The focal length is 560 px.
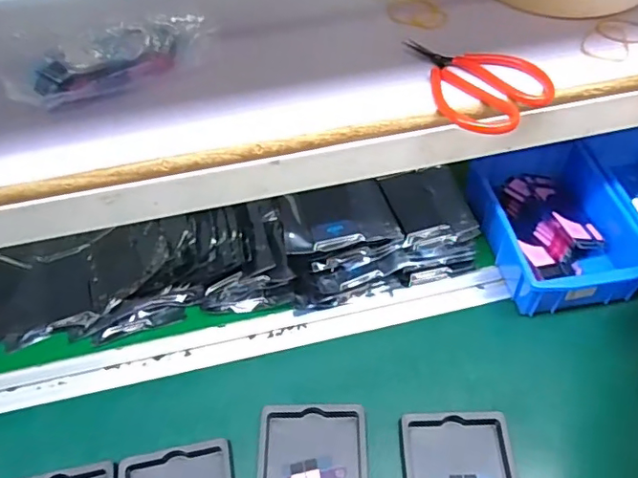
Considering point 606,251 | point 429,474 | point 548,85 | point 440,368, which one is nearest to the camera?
point 548,85

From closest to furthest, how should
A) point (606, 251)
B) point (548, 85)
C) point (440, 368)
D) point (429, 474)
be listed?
1. point (548, 85)
2. point (429, 474)
3. point (440, 368)
4. point (606, 251)

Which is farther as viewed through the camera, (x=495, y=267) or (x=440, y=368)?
(x=495, y=267)

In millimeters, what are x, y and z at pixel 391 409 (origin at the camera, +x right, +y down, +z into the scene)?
(66, 155, 503)

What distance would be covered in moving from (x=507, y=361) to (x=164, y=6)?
451 mm

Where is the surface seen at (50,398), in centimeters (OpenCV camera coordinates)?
(-25.3, 15.0, 53.4)

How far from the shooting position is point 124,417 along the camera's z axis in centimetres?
52.4

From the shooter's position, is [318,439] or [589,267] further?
[589,267]

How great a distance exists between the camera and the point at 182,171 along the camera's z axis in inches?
15.77

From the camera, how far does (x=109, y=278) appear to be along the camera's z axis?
23.38 inches

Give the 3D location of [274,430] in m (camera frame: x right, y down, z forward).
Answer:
(-0.039, 0.168, 0.489)

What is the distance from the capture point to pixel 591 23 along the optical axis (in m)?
0.475

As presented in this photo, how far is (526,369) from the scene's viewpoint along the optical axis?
0.517m

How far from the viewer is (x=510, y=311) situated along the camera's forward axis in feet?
1.842

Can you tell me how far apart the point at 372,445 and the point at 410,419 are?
40mm

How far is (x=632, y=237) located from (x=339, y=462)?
0.366 meters

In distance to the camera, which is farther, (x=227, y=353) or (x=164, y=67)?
(x=227, y=353)

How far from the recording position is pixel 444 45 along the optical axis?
1.531 ft

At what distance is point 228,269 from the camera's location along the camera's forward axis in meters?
0.569

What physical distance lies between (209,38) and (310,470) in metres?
0.370

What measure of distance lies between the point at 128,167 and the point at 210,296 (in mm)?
217

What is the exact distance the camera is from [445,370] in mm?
528

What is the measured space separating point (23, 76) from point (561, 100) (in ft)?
1.332
